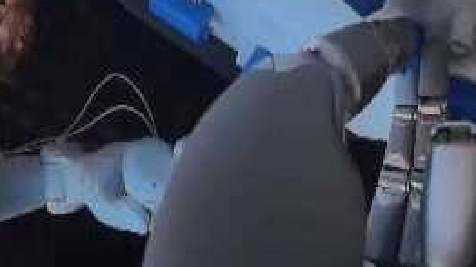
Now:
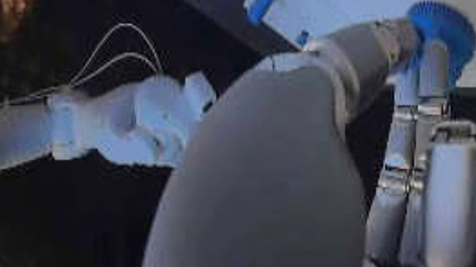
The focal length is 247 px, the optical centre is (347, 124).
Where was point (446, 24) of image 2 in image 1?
[470, 110]
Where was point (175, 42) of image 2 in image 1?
[169, 92]
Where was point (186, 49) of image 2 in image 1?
[180, 105]
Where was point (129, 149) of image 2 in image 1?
[119, 218]
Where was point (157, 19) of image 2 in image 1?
[150, 67]
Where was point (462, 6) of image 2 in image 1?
out of view
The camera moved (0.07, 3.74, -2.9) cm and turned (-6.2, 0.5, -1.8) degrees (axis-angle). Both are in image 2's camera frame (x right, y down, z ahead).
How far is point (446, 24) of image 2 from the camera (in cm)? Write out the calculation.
In image 1: (470, 110)
Lens distortion: too large to triangulate
Depth by eye ≈ 15.8 cm
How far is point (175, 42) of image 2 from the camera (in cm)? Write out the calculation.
In image 1: (169, 92)
Lens distortion: too large to triangulate
Depth by eye ≈ 55.9 cm
